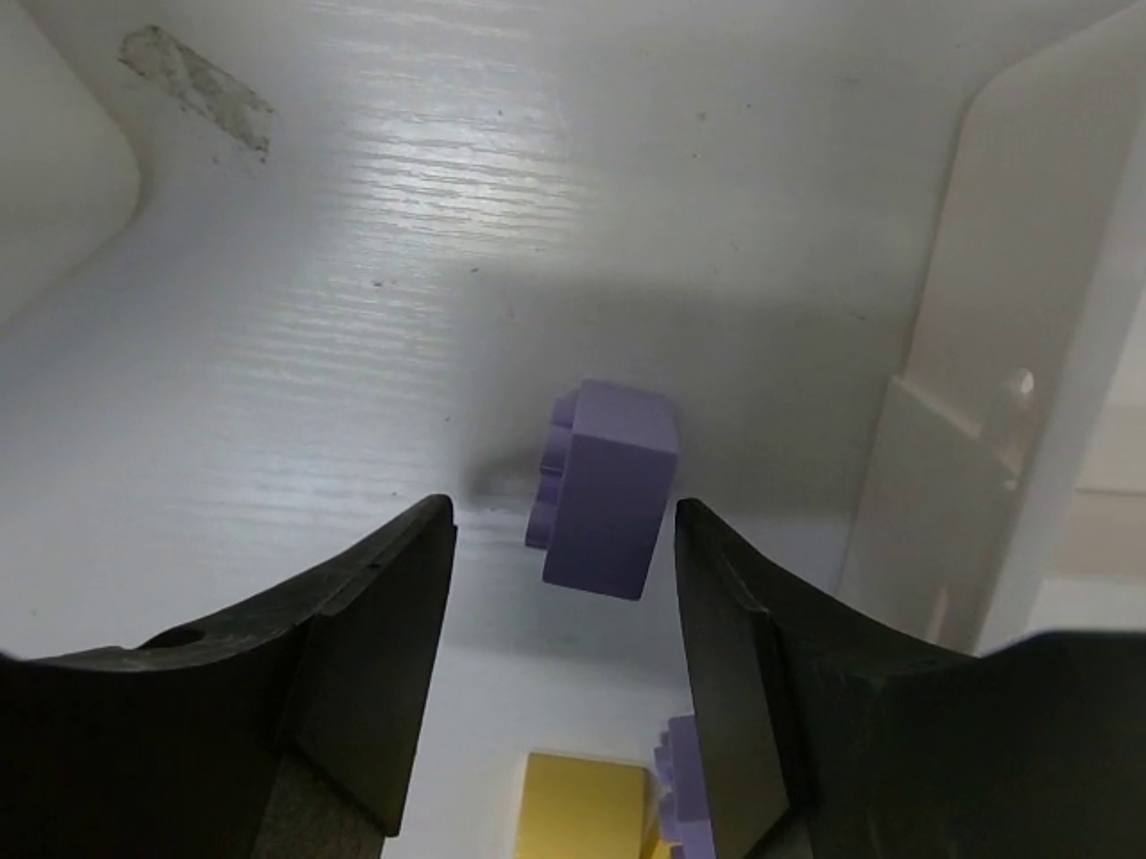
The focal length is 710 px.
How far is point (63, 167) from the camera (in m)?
0.130
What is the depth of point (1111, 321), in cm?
8.0
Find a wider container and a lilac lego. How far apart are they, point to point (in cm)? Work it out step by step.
Wider container: at (54, 161), depth ≈ 12.9 cm
Lilac lego: at (609, 487), depth ≈ 12.4 cm
Offset across the image ≈ 11.9 cm
Depth offset = 12.9 - 12.4 = 0.5 cm
Distance = √(offset across the image² + depth offset²) = √(11.9² + 0.5²) = 11.9 cm
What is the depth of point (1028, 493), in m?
0.089
